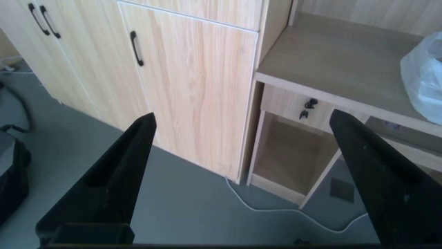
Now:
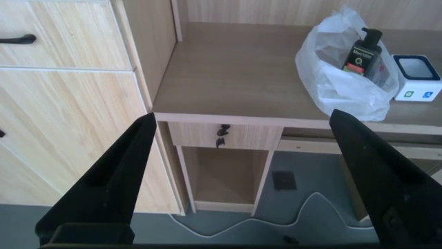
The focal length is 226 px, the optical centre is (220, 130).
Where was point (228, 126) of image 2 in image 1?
[316, 102]
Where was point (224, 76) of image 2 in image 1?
[324, 61]
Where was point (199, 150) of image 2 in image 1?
[268, 133]
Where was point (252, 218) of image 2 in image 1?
[299, 211]
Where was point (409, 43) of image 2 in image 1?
out of view
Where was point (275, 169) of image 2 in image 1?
[337, 177]
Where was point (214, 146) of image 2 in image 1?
[296, 118]
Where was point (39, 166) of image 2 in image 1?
[151, 98]
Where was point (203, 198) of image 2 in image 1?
[260, 173]
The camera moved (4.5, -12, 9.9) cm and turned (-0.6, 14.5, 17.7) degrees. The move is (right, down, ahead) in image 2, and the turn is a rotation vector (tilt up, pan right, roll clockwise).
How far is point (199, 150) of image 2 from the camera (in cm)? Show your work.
Same point in image 1: (268, 133)
Lens distortion: small
Without the rotation = (268, 133) rotated by (0.6, -14.5, -17.7) degrees = (209, 125)
Disparity in y = 125 − 150 = -25 px
Pixels from centre = 125 − 130 = -5 px
Depth = (focal length × move down − pixels from centre × move ahead) ÷ disparity = (226 × (-12) − (-5) × 9.9) ÷ (-25) = (-2712 − (-49.5)) ÷ (-25) = -2662.5 ÷ (-25) = 106.5 cm
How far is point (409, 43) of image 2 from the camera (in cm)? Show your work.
Same point in image 1: out of view, so can't triangulate
Depth ≈ 70.5 cm
